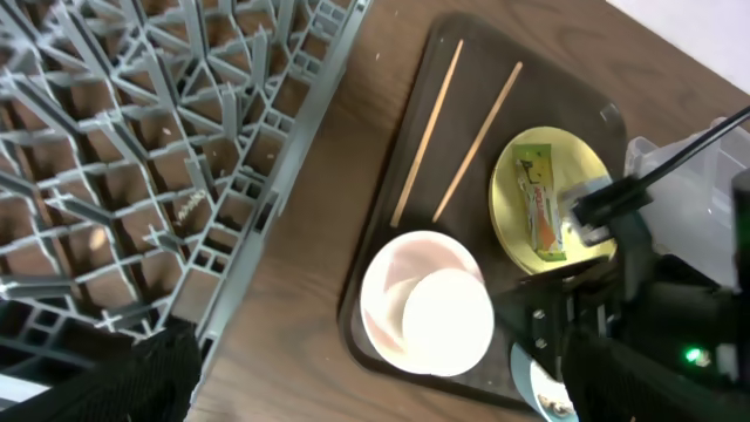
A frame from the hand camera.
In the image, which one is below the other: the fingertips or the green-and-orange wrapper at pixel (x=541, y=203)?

the fingertips

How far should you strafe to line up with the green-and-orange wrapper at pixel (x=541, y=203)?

right: 0.184 m

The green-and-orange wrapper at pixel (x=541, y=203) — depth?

0.426 m

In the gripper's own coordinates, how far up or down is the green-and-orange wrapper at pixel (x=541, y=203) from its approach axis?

down: 0.106 m

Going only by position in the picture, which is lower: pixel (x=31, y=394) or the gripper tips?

pixel (x=31, y=394)

